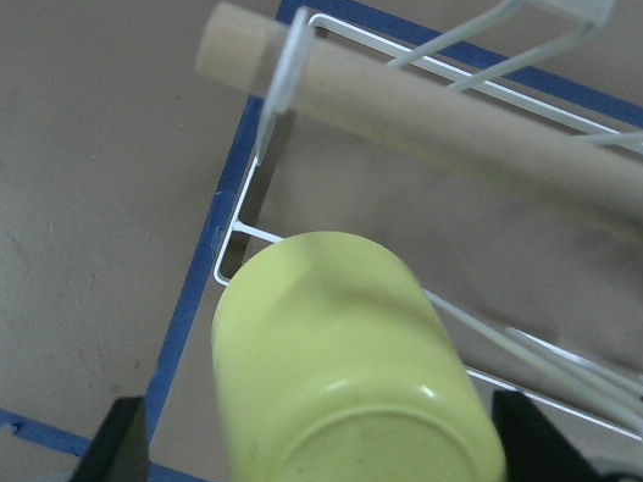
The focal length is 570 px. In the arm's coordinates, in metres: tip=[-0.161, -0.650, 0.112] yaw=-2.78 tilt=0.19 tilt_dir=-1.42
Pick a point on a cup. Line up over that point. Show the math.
Cup: at (350, 386)
Going straight down, the gripper lands at: (315, 406)
Offset right in the picture ≈ 0.002 m
Offset up in the picture ≈ 0.019 m
Picture right, in the arm's axes = (cos(yaw), sin(yaw)) = (cos(-2.78), sin(-2.78)) = (-0.935, -0.354)
Picture up, in the arm's axes = (-sin(yaw), cos(yaw)) = (0.354, -0.935)
Move = offset right × picture right + offset up × picture up = 0.002 × (-0.935, -0.354) + 0.019 × (0.354, -0.935) = (0.005, -0.018) m
New position = tip + move = (-0.161, -0.650) + (0.005, -0.018) = (-0.156, -0.668) m
Length of the move = √(0.005² + (-0.018)²) = 0.019 m
Already lined up (within 0.02 m)? 0.019 < 0.02, so yes
